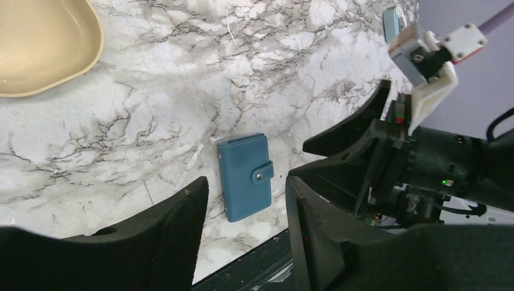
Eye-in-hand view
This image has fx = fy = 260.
Q1. What is the remaining forward travel for the fingers to reach the beige tray seen at column 37, row 49? Answer in cm.
A1. around 11.8 cm

Q2. Tell me if the beige tray seen at column 37, row 49 is further right than the fingers. Write 1 for yes and 0 for no.
A2. 0

